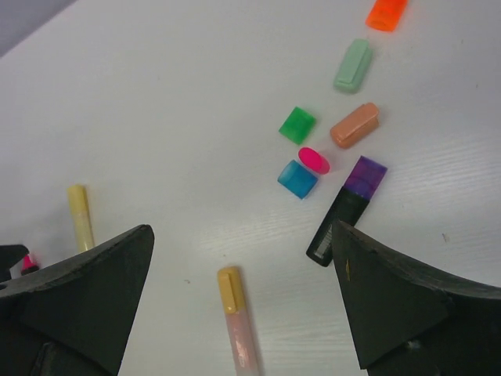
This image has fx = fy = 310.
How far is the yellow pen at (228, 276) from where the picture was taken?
31.5 centimetres
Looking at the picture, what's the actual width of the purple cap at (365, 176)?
2.5 centimetres
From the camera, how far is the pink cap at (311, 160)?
27.6 centimetres
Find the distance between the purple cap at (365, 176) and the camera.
26.8 centimetres
